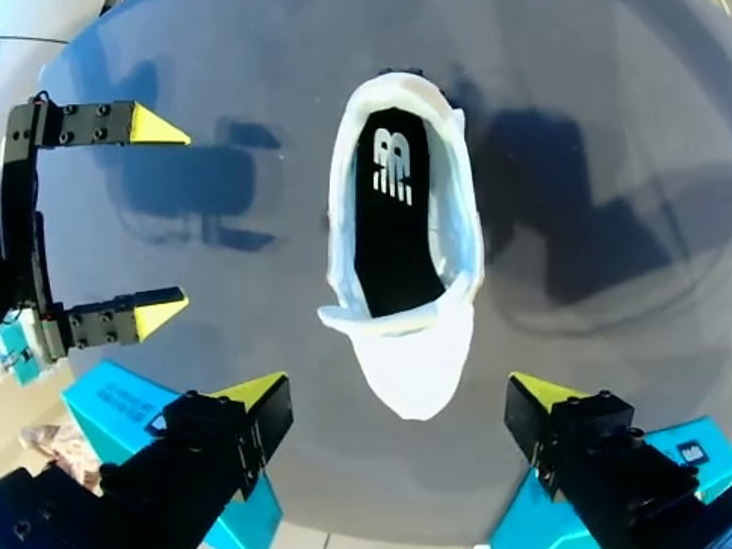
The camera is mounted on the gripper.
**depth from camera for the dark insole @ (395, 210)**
0.235 metres.

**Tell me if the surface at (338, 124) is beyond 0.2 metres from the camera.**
Yes.

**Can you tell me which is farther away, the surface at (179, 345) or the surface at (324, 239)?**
The surface at (179, 345).

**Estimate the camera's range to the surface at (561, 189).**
0.237 metres.

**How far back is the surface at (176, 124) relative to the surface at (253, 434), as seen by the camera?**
0.213 metres.

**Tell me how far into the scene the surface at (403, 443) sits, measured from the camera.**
0.359 metres.

